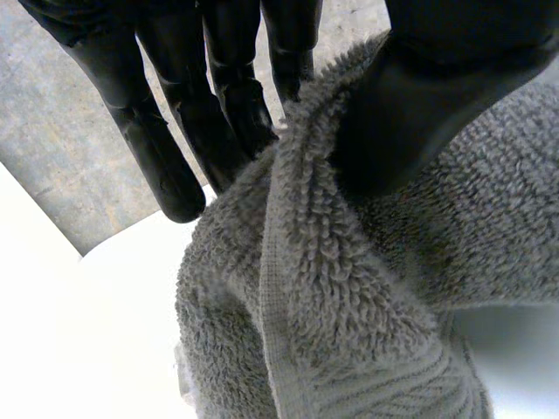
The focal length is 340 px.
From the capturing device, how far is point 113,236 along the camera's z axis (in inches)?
26.66

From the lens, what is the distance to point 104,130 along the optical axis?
24.41 inches

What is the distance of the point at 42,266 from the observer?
0.57m

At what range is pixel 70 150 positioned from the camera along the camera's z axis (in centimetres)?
61.6

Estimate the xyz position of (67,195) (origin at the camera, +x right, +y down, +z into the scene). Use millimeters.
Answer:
(-399, -33, 639)

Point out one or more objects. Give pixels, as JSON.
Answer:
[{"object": "towel", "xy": [349, 288]}]

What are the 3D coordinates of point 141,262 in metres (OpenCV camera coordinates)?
(-0.216, 0.078, 0.530)

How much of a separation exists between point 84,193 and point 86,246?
109mm

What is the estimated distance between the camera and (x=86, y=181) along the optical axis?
64.0cm

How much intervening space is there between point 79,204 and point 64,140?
0.12 meters

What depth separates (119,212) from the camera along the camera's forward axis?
2.212 ft

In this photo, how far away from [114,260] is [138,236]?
63 mm

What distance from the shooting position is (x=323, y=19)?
656 mm

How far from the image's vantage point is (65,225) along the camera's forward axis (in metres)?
0.66

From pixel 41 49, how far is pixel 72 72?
52mm
